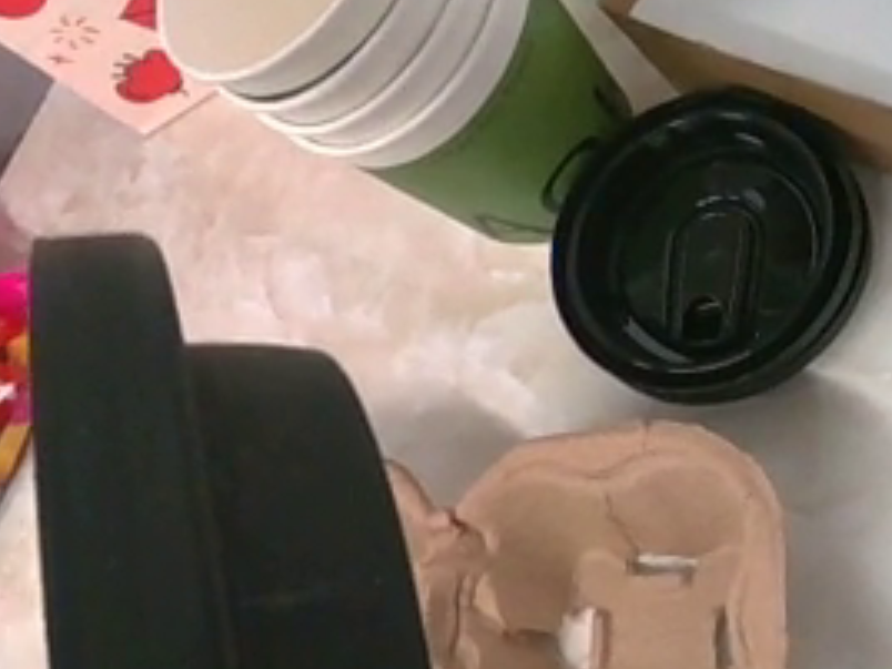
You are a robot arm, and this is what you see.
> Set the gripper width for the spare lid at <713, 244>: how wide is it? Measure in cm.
9.1 cm
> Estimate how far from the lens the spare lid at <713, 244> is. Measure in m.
0.389 m
